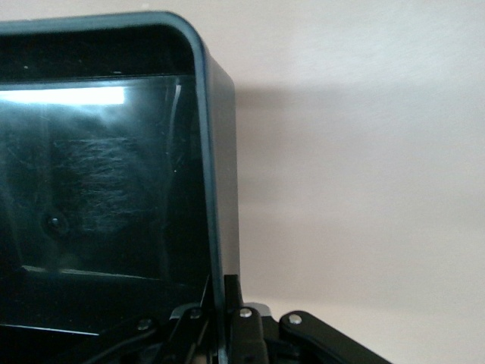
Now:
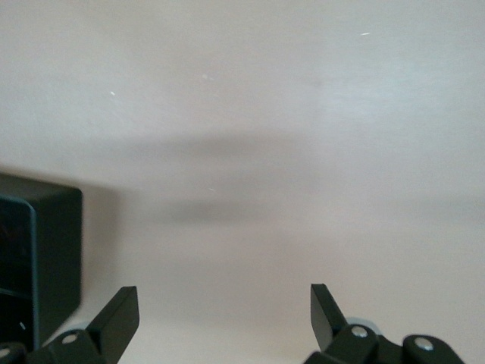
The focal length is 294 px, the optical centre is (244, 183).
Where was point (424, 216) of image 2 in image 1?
[407, 203]
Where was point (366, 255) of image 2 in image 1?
[333, 243]
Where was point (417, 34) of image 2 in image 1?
out of view
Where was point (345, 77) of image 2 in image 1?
[326, 17]
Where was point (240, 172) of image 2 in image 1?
hidden
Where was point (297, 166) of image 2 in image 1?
[259, 131]
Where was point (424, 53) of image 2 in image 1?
out of view
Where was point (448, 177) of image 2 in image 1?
[442, 158]
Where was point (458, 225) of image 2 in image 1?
[445, 217]
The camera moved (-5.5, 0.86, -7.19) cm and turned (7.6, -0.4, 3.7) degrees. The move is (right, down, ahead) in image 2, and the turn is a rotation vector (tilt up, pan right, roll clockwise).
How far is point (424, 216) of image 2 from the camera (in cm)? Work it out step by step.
In image 1: (407, 203)
Lens distortion: small
Without the rotation = (407, 203) rotated by (-7.6, 0.4, -3.7) degrees = (415, 232)
Parallax in y = 232 − 216 = 16 px
Pixels from centre = 232 − 183 = 49 px
Depth = (focal length × move down − pixels from centre × move ahead) / parallax = (294 × 0.86 − 49 × (-7.19)) / 16 = (252.84 − (-352.31)) / 16 = 605.15 / 16 = 37.8 cm
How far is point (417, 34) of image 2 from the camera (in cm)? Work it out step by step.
In image 1: out of view, so can't triangulate
Depth ≈ 33.6 cm
